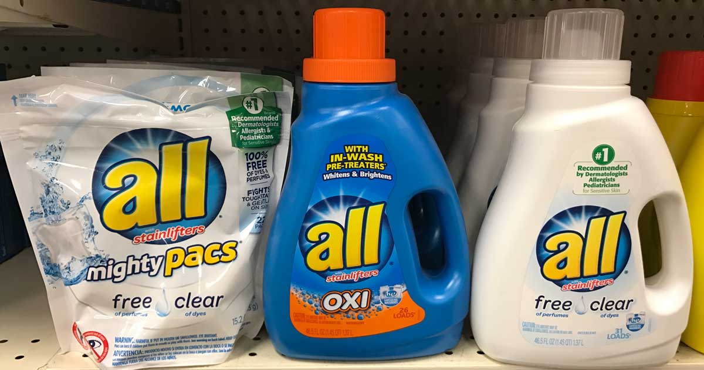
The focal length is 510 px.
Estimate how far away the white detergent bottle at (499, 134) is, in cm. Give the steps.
Endpoints: (542, 17), (470, 248)
Actual span ~ 27.9 cm
Apparent span = sqrt((542 - 470)**2 + (248 - 17)**2) = 242 px
Distance = focal length * actual span / apparent span = 510 * 27.9 / 242 = 58.8 cm
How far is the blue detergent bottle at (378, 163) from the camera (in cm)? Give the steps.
Endpoints: (365, 8), (365, 360)
Actual span ~ 34.8 cm
Apparent span = 360 - 8 = 352 px
Distance = focal length * actual span / apparent span = 510 * 34.8 / 352 = 50.4 cm
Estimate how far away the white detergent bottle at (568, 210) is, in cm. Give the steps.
Endpoints: (582, 9), (582, 367)
Actual span ~ 34.6 cm
Apparent span = 367 - 9 = 358 px
Distance = focal length * actual span / apparent span = 510 * 34.6 / 358 = 49.3 cm
